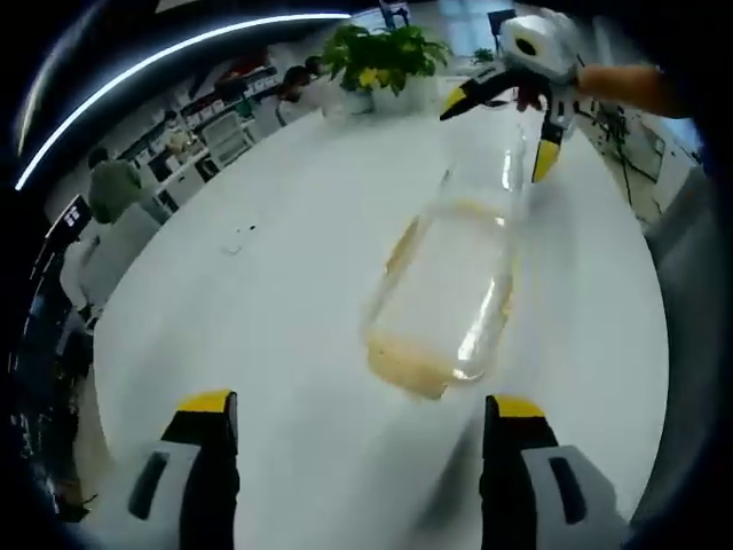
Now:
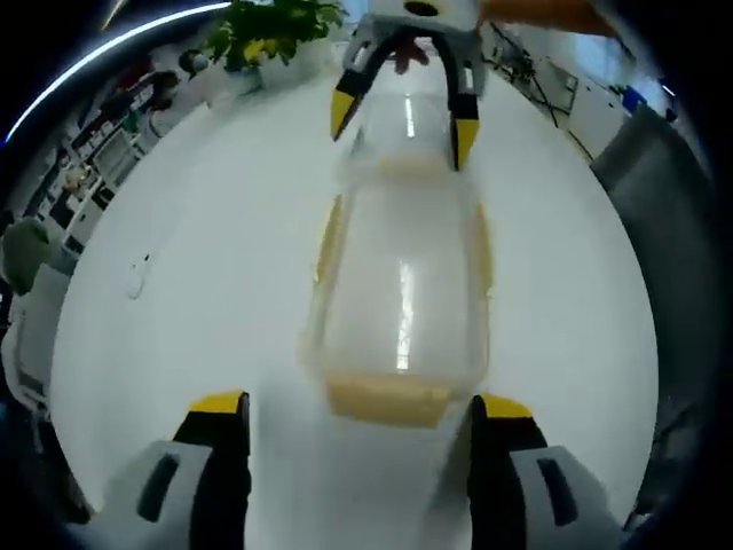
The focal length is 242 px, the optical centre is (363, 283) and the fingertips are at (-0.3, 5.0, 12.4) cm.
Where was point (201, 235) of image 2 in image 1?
[303, 221]
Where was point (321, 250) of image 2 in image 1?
[393, 252]
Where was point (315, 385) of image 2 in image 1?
[363, 352]
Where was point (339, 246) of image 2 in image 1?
[408, 253]
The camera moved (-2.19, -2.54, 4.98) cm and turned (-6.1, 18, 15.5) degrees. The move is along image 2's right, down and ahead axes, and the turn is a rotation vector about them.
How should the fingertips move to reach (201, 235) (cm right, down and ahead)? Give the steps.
In image 1: (303, 221)
Lens distortion: too large to triangulate
Depth by eye ≈ 21.5 cm
Right of the camera ≈ -17.6 cm
Down from the camera ≈ -5.2 cm
Offset = (right, down, depth) - fingertips = (-17.6, -5.2, 21.5) - (-0.3, 5.0, 12.4) = (-17.3, -10.2, 9.1) cm
Between the fingers? no
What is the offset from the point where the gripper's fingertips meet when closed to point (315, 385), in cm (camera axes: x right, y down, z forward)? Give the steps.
In image 1: (363, 352)
Lens distortion: too large to triangulate
Depth by eye ≈ 13.6 cm
Right of the camera ≈ -2.9 cm
Down from the camera ≈ 6.2 cm
Offset = (right, down, depth) - fingertips = (-2.9, 6.2, 13.6) - (-0.3, 5.0, 12.4) = (-2.6, 1.2, 1.2) cm
Between the fingers? maybe
